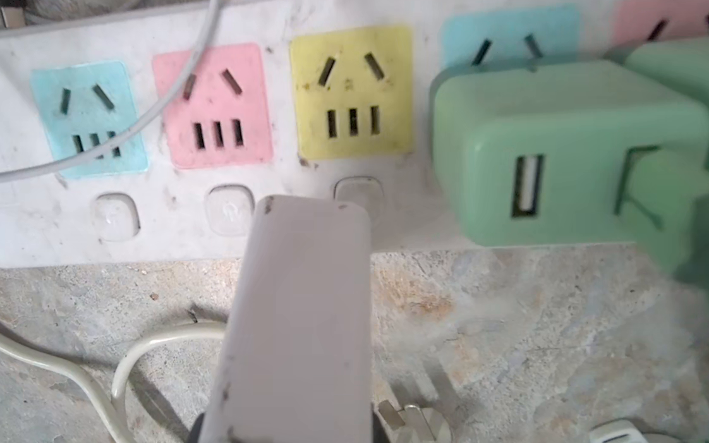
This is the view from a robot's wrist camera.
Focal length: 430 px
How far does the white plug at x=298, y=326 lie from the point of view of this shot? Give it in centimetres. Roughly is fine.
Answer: 8 centimetres
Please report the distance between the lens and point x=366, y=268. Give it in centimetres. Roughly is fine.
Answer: 9 centimetres
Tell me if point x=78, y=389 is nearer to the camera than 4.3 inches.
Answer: no
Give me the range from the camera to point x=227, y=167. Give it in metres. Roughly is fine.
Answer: 0.13 metres
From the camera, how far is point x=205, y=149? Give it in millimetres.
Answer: 130 millimetres
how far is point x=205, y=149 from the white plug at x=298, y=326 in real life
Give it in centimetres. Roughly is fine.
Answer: 8 centimetres
